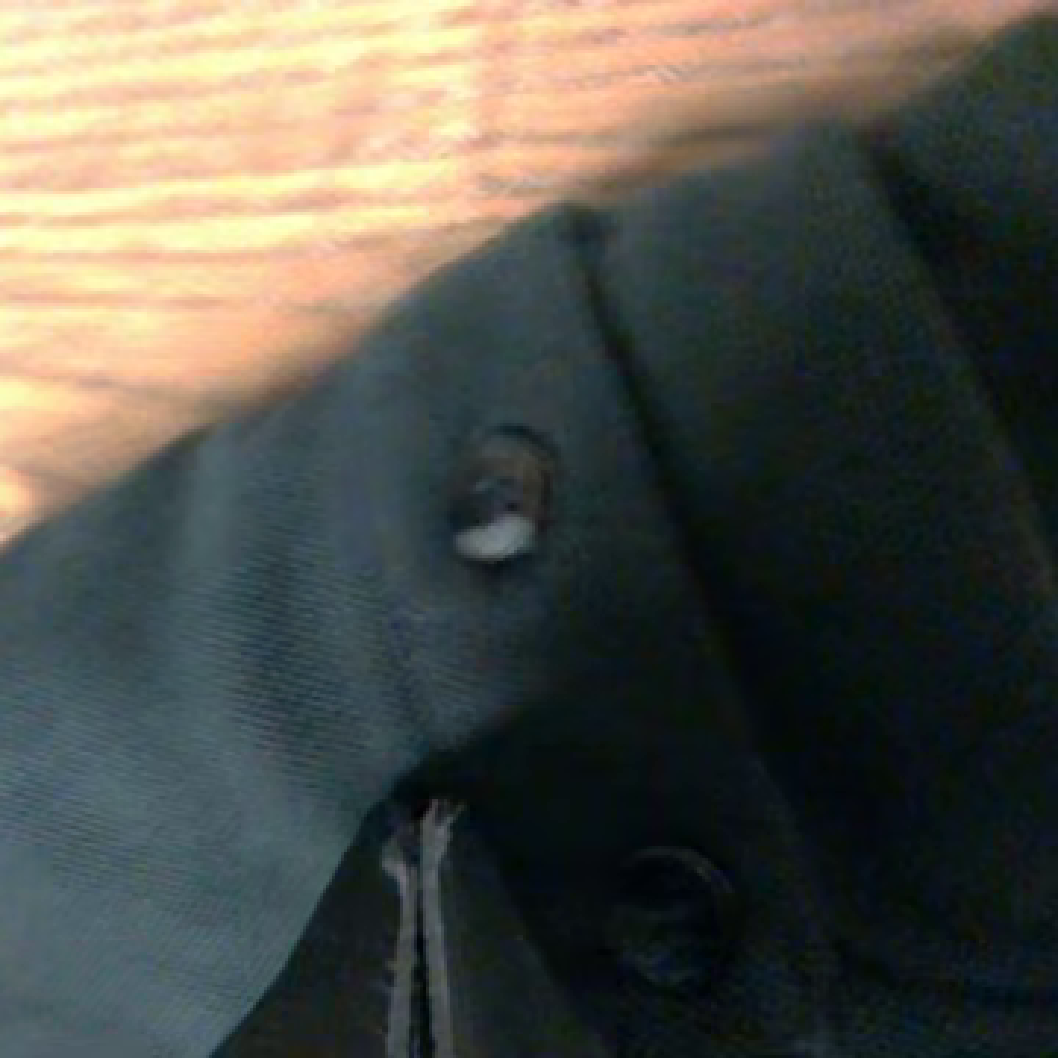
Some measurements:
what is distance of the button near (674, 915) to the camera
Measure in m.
0.089
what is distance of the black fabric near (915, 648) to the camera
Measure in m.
0.090
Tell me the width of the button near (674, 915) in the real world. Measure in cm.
1.1
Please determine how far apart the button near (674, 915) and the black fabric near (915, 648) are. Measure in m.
0.034
